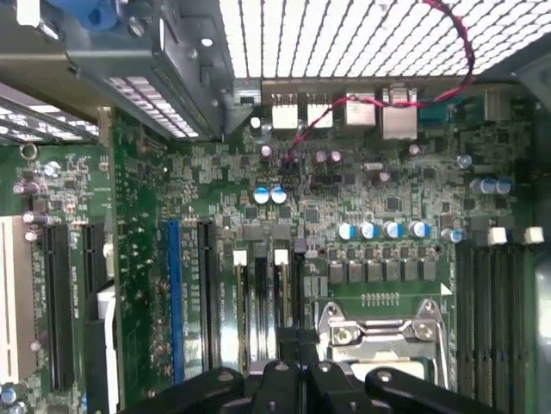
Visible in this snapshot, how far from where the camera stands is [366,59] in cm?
13.4

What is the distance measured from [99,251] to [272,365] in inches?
4.66

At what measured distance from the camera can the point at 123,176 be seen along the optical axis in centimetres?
12.3

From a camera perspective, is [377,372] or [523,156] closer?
[377,372]

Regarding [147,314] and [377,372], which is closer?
[377,372]

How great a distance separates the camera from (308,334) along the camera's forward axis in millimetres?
147

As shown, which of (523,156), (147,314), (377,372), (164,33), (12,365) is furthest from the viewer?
(523,156)

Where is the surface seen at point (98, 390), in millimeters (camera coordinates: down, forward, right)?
(63, 119, -62)

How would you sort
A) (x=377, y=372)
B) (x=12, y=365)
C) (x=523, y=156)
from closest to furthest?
(x=377, y=372), (x=12, y=365), (x=523, y=156)

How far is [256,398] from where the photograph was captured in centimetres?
9.2

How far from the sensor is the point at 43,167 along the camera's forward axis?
0.185 metres

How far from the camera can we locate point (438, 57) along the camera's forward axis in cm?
13.4

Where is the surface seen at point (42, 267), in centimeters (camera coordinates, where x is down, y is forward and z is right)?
(3.1, 18.6, -12.8)

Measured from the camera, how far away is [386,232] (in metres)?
0.186

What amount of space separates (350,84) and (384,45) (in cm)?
3.7

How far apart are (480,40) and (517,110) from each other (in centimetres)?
9.9

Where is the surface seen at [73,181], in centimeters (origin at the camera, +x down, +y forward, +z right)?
(-1.7, 18.6, -11.0)

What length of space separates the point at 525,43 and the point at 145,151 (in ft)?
0.502

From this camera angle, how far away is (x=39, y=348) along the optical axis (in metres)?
0.176

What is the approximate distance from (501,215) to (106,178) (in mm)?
222

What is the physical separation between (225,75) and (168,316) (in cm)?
11.9

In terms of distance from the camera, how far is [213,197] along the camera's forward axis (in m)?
0.189

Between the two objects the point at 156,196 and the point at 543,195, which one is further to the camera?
the point at 543,195
